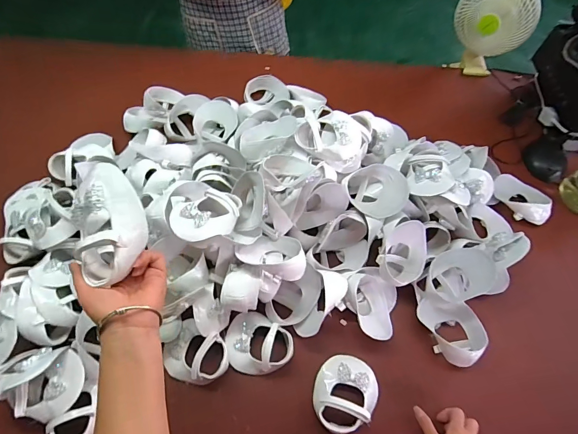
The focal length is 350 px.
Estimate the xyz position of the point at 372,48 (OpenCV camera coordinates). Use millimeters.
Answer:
(532, -1077, 2213)

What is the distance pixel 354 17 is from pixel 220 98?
1.658 metres

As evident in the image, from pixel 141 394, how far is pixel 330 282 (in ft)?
1.371

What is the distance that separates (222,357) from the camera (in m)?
0.691

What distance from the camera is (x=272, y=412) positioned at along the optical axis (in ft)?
2.292

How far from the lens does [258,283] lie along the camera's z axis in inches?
26.81

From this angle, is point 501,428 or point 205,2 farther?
point 205,2

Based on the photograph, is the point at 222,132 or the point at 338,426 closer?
the point at 338,426

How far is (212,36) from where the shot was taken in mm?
1185

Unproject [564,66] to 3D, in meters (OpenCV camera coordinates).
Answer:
(0.720, -0.394, 0.907)

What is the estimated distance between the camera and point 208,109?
949mm

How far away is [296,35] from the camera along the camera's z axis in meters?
2.402

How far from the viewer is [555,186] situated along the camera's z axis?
93.1 centimetres

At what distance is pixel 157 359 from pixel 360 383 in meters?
0.436

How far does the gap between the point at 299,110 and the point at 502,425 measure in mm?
786

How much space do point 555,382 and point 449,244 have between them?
34.1 cm

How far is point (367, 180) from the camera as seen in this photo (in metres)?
0.807

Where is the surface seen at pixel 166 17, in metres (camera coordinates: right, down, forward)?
(-0.666, -1.080, 1.880)

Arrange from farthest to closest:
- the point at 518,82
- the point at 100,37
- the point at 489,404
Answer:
the point at 100,37 > the point at 518,82 > the point at 489,404

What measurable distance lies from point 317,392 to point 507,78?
3.633 feet

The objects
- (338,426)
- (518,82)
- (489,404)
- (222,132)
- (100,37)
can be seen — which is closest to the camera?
(338,426)

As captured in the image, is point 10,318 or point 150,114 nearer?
point 10,318

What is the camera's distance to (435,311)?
2.508ft
